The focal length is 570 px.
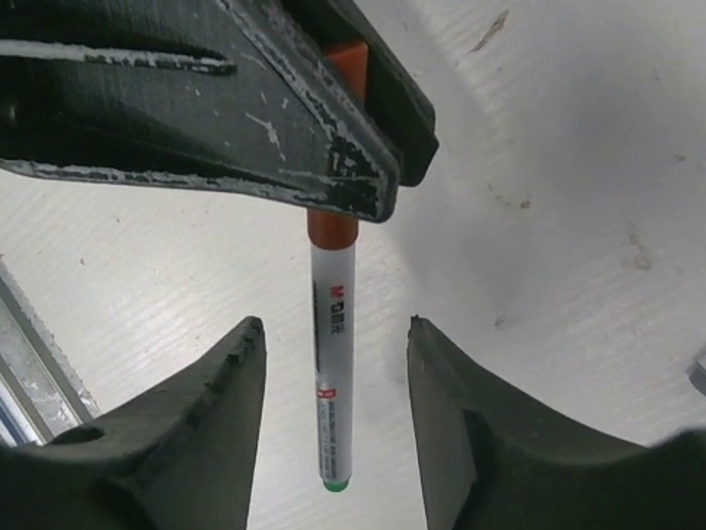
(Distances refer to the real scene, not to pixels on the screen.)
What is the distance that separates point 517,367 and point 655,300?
0.166 feet

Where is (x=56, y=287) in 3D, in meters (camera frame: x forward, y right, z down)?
(0.256, -0.136, 0.010)

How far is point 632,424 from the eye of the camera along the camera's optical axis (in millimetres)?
197

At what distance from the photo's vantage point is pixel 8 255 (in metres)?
0.26

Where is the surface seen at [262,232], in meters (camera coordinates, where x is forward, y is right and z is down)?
(0.221, -0.035, -0.013)

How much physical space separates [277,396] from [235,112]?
0.531 feet

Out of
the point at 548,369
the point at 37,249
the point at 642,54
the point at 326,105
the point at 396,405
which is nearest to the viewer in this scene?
the point at 326,105

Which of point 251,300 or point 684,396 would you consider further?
point 251,300

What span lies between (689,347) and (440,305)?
0.270ft

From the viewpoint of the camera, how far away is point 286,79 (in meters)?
0.09

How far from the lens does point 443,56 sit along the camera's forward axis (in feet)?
0.62

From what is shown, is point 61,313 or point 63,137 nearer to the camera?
point 63,137

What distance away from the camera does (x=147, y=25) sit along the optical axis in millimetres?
92

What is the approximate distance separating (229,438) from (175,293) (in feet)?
0.50

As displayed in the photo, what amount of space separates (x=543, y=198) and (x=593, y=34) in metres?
0.05

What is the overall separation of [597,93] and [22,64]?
15.8 cm

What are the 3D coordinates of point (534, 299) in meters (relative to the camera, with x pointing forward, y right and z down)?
(0.197, 0.063, 0.012)

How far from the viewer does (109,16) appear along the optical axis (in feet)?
0.30

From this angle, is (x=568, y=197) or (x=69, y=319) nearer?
(x=568, y=197)

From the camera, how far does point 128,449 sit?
0.07 metres

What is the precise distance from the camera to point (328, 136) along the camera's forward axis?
0.09m

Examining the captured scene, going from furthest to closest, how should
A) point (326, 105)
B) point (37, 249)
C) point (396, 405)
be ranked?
point (37, 249) > point (396, 405) > point (326, 105)

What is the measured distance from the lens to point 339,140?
3.66 inches
